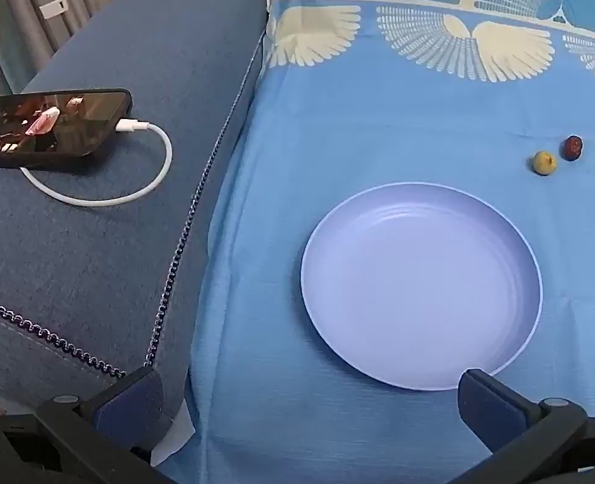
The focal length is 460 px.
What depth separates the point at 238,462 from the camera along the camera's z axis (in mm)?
301

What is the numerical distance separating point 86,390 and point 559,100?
616 mm

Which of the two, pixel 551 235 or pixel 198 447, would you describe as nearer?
pixel 198 447

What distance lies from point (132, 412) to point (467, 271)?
12.80 inches

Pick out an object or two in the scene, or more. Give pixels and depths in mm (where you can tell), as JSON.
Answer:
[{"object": "black phone", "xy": [38, 128], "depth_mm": 290}, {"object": "white charging cable", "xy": [131, 126]}, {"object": "pale lilac plate", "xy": [328, 276], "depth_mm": 379}]

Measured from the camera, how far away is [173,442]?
0.299m

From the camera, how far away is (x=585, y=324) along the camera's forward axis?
32.8 centimetres

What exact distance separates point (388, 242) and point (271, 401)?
0.173 metres

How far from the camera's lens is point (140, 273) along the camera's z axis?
31.3 centimetres

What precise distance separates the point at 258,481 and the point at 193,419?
0.066 metres

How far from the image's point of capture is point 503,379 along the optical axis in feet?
1.029

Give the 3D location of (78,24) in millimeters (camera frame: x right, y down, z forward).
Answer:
(-492, -491, 848)

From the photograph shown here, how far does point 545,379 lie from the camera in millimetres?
306

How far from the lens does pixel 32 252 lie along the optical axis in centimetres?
25.1

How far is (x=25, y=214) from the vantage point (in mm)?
261

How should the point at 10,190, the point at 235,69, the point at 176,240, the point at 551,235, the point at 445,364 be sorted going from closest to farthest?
the point at 10,190 → the point at 445,364 → the point at 176,240 → the point at 551,235 → the point at 235,69

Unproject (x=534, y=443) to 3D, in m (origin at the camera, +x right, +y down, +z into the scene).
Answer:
(0.045, 0.038, 0.072)

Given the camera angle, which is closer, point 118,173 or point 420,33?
point 118,173
